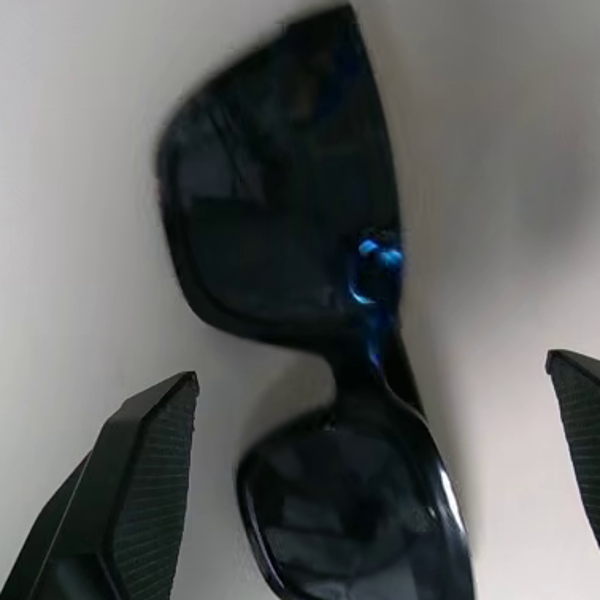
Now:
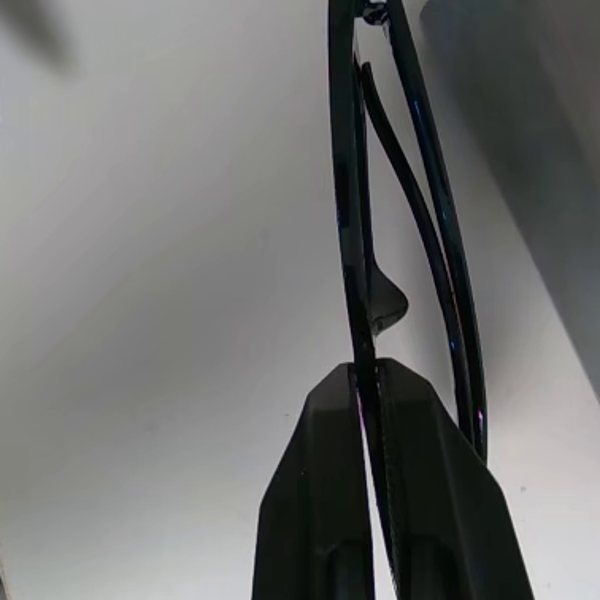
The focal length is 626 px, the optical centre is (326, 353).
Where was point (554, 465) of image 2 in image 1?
out of view
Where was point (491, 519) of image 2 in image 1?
on the gripper
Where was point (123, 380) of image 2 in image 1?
hidden
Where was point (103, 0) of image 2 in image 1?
out of view
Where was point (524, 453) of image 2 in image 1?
out of view
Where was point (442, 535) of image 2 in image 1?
on the gripper
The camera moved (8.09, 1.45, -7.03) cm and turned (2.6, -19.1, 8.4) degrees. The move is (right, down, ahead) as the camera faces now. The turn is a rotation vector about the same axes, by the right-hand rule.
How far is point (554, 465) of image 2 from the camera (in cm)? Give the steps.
Same point in image 1: out of view, so can't triangulate
Depth ~ 18.6 cm
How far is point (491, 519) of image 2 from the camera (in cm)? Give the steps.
Same point in image 1: it moves with the camera, so can't triangulate
Depth ~ 8.7 cm
